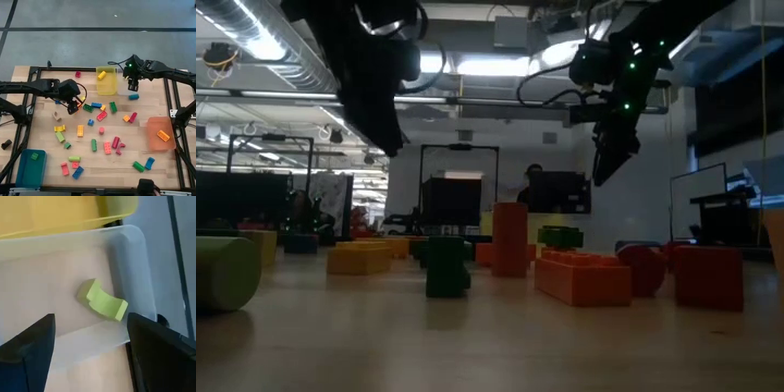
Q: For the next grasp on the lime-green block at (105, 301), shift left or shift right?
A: right
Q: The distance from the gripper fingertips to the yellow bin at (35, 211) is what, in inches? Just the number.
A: 6.8
